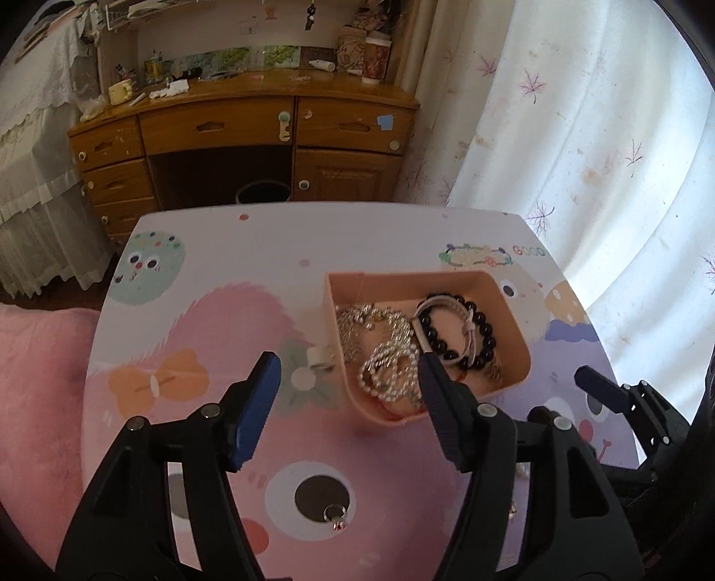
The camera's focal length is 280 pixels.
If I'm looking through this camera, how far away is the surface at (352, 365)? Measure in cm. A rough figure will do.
23 cm or so.
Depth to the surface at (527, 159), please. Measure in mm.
Looks like 416 mm.
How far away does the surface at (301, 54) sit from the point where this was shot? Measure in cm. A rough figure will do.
Looks like 87 cm.
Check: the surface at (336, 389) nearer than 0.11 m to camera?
no
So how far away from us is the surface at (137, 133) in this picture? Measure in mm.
560 mm from the camera.
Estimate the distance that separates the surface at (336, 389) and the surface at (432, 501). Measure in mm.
That's roughly 131 mm.
